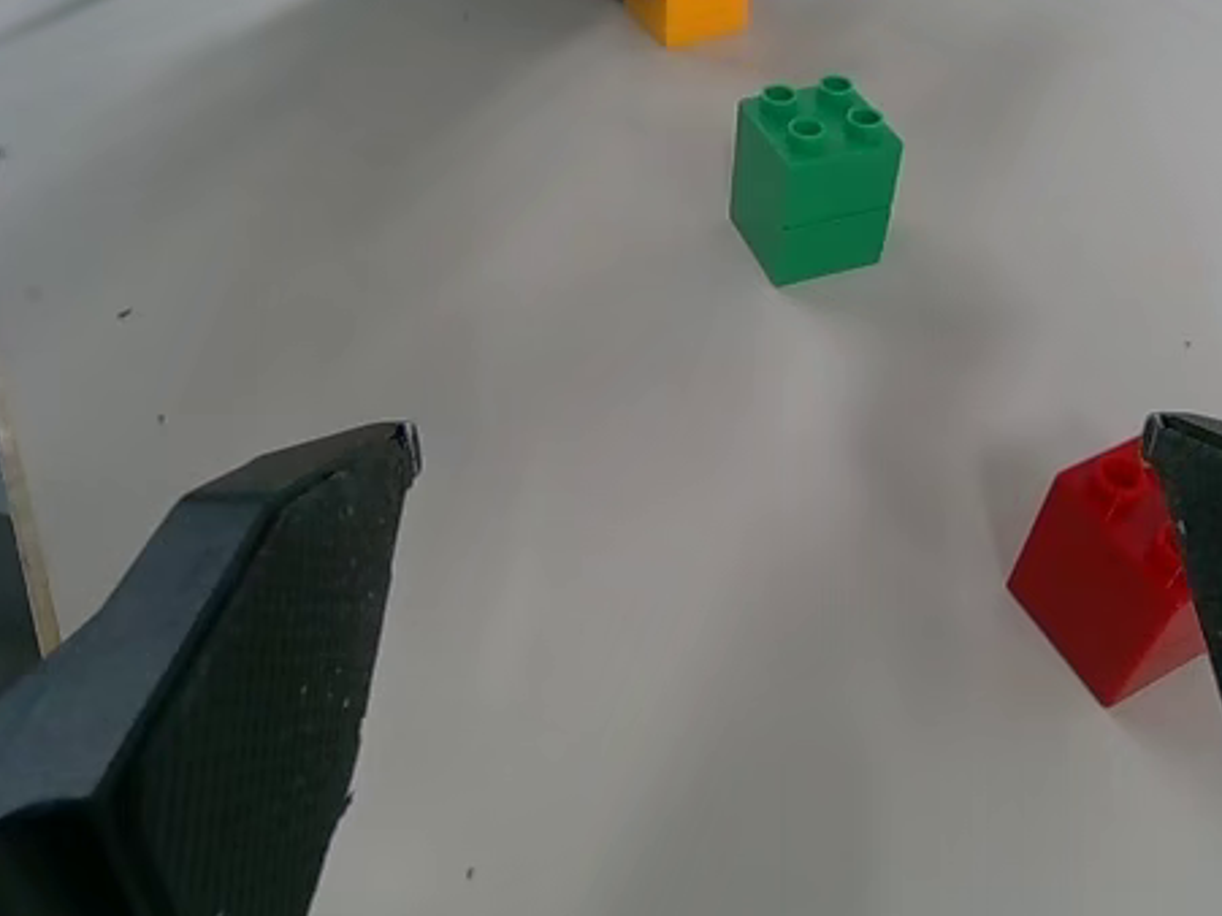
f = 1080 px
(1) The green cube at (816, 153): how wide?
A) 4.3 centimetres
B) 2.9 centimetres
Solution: A
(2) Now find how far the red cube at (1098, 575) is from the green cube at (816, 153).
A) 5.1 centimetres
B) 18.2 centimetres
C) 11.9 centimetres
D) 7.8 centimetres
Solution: C
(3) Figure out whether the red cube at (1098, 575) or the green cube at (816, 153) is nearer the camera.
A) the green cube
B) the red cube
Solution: B
